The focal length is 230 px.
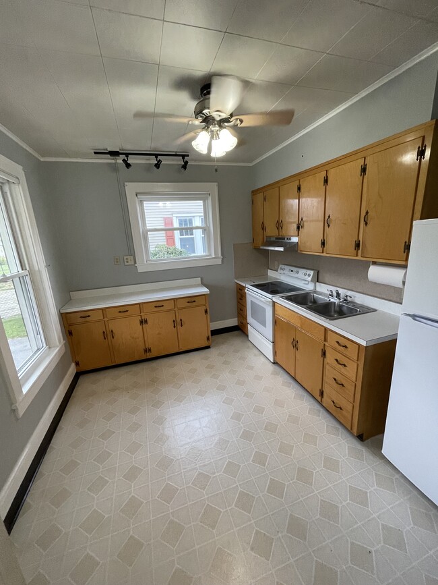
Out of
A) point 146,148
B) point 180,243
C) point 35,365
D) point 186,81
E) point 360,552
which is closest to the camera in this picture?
point 360,552

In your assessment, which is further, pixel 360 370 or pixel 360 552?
pixel 360 370

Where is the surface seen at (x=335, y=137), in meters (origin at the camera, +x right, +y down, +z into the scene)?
(1.02, -1.36, 2.04)

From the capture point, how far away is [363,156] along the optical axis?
5.62 ft

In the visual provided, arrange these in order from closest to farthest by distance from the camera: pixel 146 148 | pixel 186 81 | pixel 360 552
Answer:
pixel 360 552 < pixel 186 81 < pixel 146 148

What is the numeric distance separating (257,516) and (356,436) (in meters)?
0.95

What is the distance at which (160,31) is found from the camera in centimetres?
110

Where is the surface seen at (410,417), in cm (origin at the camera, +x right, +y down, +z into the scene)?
(113, 73, 137)

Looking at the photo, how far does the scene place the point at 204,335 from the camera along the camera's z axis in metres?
3.24

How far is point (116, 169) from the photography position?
291cm

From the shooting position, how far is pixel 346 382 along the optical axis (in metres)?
1.75

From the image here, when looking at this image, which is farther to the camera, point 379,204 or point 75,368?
point 75,368

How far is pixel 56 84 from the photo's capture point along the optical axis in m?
1.43

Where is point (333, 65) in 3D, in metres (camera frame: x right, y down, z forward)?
(0.69, -1.38, 1.42)

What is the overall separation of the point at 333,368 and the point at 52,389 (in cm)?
252

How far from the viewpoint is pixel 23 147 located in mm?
2252

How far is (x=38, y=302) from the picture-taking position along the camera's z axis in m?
2.28

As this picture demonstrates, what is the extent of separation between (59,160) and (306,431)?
379cm

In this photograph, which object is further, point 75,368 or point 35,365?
point 75,368

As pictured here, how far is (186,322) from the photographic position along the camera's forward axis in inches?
123

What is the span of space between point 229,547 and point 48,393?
6.14ft

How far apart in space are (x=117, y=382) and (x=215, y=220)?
2478 millimetres

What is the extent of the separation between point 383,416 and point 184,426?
5.18 feet
